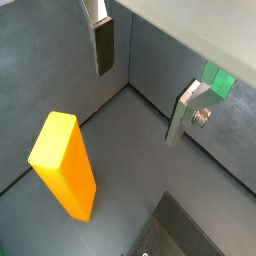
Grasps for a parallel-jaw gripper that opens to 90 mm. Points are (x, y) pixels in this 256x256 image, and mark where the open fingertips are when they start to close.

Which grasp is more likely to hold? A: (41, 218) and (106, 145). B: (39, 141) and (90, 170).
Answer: B

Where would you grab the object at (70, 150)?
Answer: [[29, 179], [92, 137]]

